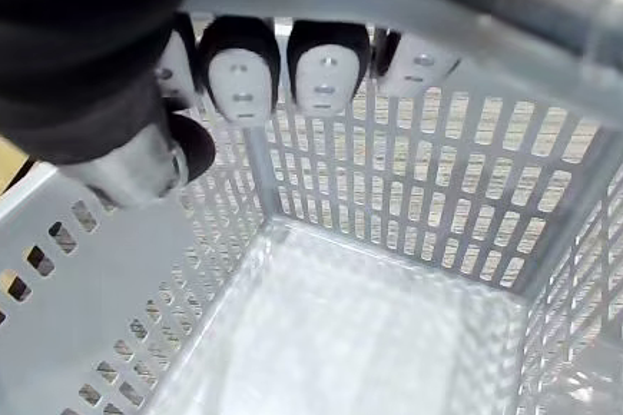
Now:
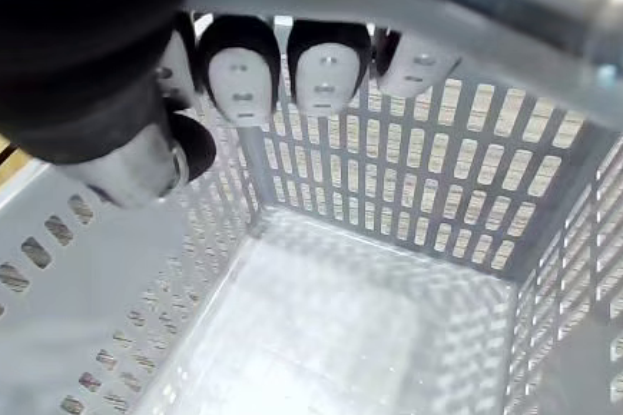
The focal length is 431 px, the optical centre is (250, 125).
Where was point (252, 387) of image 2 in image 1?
[317, 407]
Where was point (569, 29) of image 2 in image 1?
on the gripper
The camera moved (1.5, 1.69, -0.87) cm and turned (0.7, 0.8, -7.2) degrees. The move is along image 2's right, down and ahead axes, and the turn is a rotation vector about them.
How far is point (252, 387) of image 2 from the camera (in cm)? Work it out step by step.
Match in image 1: (317, 407)
Lens distortion: small
Without the rotation = (317, 407) rotated by (-0.7, -0.8, 7.2) degrees = (275, 420)
Parallax in y = 420 - 387 = 33 px
Pixels from centre = 420 - 125 = 295 px
Depth = (focal length * move down - pixels from centre * move ahead) / parallax = (431 * 1.69 - 295 * (-0.87)) / 33 = (728.39 - (-256.65)) / 33 = 985.04 / 33 = 29.8 cm
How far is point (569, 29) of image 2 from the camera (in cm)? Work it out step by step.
Match in image 1: it moves with the camera, so can't triangulate
Estimated depth: about 5.2 cm
